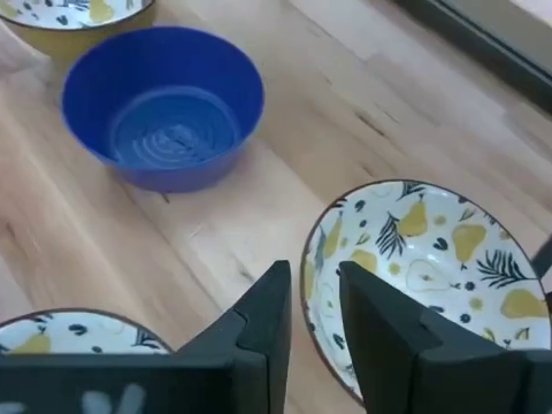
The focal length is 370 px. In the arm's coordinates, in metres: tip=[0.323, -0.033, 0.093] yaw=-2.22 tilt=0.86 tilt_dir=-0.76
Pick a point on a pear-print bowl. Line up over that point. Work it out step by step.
Pear-print bowl: at (422, 237)
Spot straight below the gripper: (275, 334)
Error right in the picture ≈ 0.083 m
Error up in the picture ≈ 0.051 m
Picture right, in the arm's axes = (cos(yaw), sin(yaw)) = (cos(-2.22), sin(-2.22)) = (-0.605, -0.797)
Picture up, in the arm's axes = (-sin(yaw), cos(yaw)) = (0.797, -0.605)
Move = error right · picture right + error up · picture up = 0.083 · (-0.605, -0.797) + 0.051 · (0.797, -0.605) = (-0.010, -0.097) m
Goal = tip + move = (0.323, -0.033) + (-0.010, -0.097) = (0.313, -0.130) m
Distance to move = √((-0.010)² + (-0.097)²) = 0.098 m
Lined up before moving (within 0.02 m)? 0.098 ≥ 0.02, so no
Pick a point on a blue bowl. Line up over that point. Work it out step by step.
Blue bowl: at (165, 86)
Spot straight below the gripper: (275, 334)
Error right in the picture ≈ -0.082 m
Error up in the picture ≈ 0.170 m
Picture right, in the arm's axes = (cos(yaw), sin(yaw)) = (cos(-2.22), sin(-2.22)) = (-0.605, -0.797)
Picture up, in the arm's axes = (-sin(yaw), cos(yaw)) = (0.797, -0.605)
Move = error right · picture right + error up · picture up = -0.082 · (-0.605, -0.797) + 0.170 · (0.797, -0.605) = (0.185, -0.037) m
Goal = tip + move = (0.323, -0.033) + (0.185, -0.037) = (0.508, -0.070) m
Distance to move = √(0.185² + (-0.037)²) = 0.189 m
Lined up before moving (within 0.02 m)? 0.189 ≥ 0.02, so no
